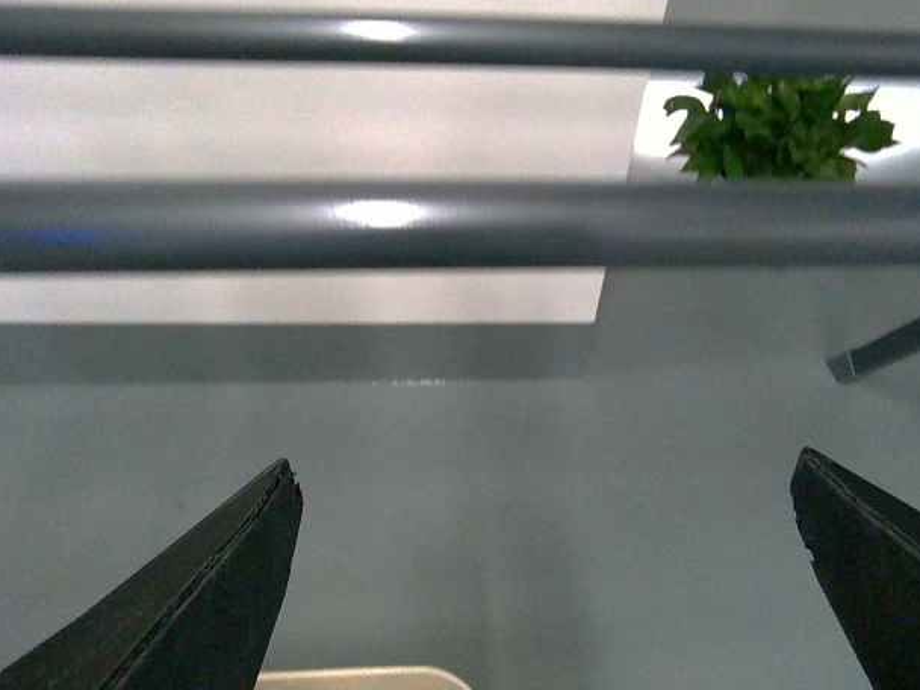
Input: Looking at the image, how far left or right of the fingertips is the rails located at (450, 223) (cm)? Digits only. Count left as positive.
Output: 1.6
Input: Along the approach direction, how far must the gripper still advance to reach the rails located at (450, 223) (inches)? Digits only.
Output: 2.6
